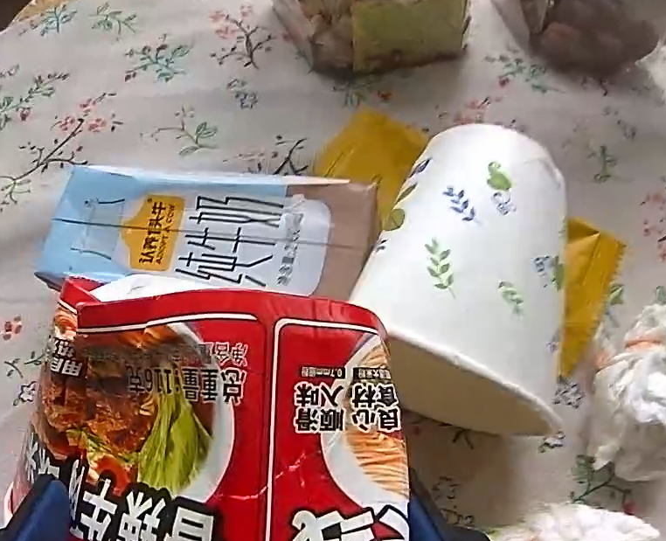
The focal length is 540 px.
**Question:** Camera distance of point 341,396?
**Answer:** approx. 4.0in

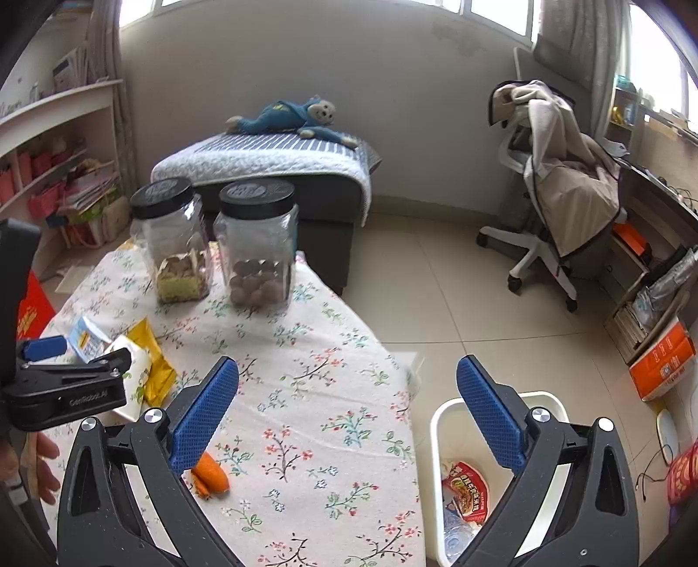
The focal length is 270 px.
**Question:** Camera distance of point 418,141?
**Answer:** approx. 40.8in

